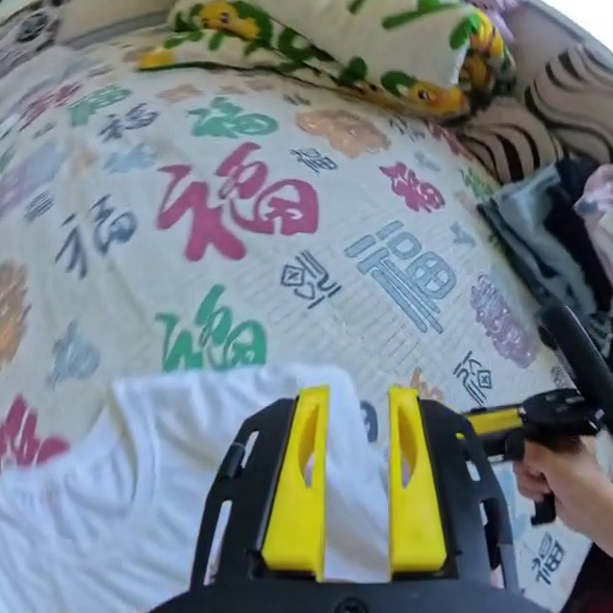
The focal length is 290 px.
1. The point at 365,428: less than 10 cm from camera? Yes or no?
No
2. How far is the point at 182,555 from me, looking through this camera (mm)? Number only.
180
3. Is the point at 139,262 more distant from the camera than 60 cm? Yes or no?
No
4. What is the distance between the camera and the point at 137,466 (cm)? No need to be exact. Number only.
21
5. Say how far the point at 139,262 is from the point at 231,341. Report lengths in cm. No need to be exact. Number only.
14
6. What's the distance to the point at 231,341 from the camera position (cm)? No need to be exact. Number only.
28
